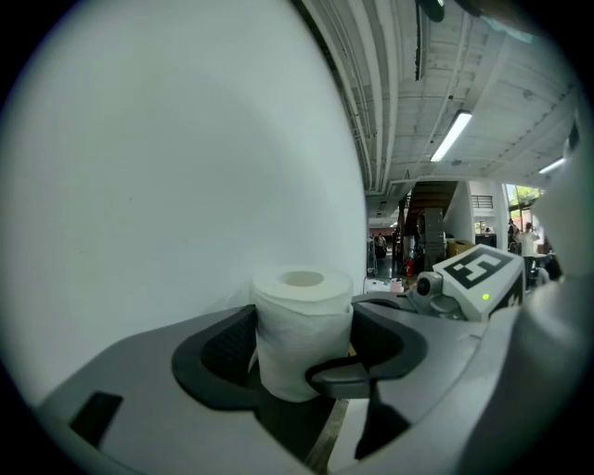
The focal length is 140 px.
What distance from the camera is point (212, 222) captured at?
12.3 cm

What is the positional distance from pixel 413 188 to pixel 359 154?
220.7 centimetres

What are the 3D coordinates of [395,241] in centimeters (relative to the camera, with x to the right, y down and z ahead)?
(409.4, 20.0, 518.5)

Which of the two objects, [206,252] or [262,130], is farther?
[262,130]

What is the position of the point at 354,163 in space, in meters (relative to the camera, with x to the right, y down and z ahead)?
(0.595, -0.783, 1.337)

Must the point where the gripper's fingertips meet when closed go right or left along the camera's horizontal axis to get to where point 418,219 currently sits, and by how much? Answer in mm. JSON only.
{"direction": "right", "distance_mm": 3074}

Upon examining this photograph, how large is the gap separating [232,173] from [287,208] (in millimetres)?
118

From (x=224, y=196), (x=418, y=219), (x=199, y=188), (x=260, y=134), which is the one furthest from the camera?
(x=418, y=219)

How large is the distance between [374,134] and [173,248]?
2178 millimetres

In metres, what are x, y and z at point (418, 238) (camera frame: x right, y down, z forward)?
(3.119, 0.052, 2.993)

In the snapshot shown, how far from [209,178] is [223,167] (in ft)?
0.07

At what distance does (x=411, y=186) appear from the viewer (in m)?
2.94

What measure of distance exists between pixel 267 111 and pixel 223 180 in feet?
0.51

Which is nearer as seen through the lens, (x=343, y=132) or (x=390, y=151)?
(x=343, y=132)

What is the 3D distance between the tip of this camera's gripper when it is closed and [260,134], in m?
0.22

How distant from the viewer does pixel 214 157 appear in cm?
11.6

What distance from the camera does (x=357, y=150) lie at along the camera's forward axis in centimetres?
180.6

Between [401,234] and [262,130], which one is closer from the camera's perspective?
[262,130]

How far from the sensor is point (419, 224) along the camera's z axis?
2813 mm

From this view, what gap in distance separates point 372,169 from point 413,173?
51.42 inches

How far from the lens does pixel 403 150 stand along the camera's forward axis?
76.76 inches

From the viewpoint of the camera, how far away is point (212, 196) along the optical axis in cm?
11.9

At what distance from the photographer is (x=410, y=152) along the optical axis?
76.72 inches

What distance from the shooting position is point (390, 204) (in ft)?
15.02

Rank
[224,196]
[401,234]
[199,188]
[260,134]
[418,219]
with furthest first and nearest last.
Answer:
1. [401,234]
2. [418,219]
3. [260,134]
4. [224,196]
5. [199,188]

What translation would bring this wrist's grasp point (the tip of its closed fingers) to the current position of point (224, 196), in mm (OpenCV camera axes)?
(-84, -96, 22)
